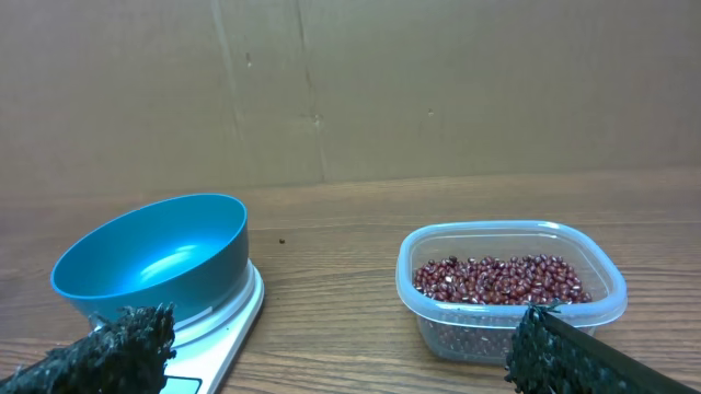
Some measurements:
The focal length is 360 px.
quick check: the bowl at 164,256 left or right of the tool tip
Tell me briefly.
Answer: It's left for the bowl at 164,256.
how far forward along the gripper's axis is the bowl at 164,256 relative to the finger tips
Tell me briefly.
Answer: The bowl at 164,256 is 26 cm ahead.
